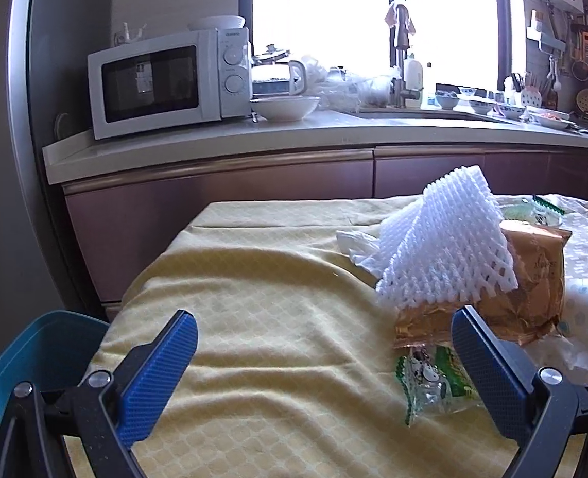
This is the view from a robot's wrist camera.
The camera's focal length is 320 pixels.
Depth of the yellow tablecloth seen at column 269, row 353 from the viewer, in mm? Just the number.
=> 219
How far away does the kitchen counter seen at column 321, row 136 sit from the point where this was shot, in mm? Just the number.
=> 640
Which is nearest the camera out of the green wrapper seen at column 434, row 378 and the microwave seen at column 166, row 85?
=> green wrapper
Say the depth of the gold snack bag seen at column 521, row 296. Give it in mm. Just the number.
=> 175
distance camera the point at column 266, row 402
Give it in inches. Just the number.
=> 7
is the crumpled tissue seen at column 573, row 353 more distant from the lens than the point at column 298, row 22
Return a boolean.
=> False
